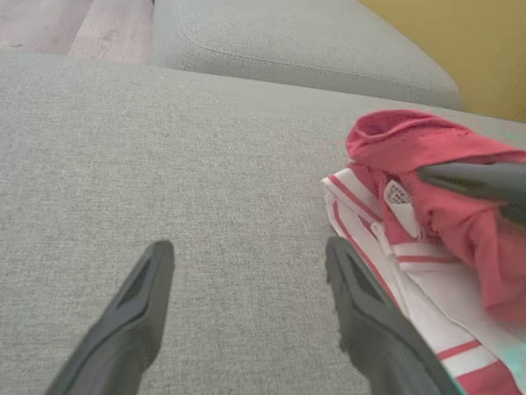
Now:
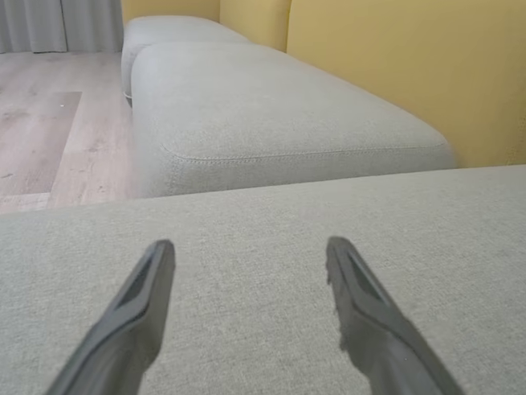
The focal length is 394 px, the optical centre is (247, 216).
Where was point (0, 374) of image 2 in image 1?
[15, 154]
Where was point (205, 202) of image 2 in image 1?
[216, 77]
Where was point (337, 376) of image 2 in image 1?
[304, 215]
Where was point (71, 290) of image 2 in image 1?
[83, 111]
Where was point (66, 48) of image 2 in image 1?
out of view
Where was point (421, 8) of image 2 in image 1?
out of view
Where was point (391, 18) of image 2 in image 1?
out of view
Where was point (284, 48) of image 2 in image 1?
out of view
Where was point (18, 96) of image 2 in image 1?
out of view
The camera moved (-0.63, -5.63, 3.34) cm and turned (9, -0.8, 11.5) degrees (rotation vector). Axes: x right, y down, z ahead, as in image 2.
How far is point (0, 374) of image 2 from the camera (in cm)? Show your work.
Match in image 1: (15, 154)
Lens distortion: too large to triangulate
Estimated depth ≈ 20.5 cm
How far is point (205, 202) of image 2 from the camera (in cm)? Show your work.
Match in image 1: (216, 77)
Lens distortion: small
Corrected for the turn = (216, 77) rotated by (-9, 0.8, -11.5) degrees = (203, 151)
Disparity in y = 151 - 202 = -51 px
Pixels from centre = 151 - 216 = -65 px
Depth = (focal length · move down - pixels from centre · move ahead) / disparity = (394 · (-5.63) - (-65) · 3.34) / (-51) = (-2218.22 - (-217.1)) / (-51) = -2001.12 / (-51) = 39.2 cm
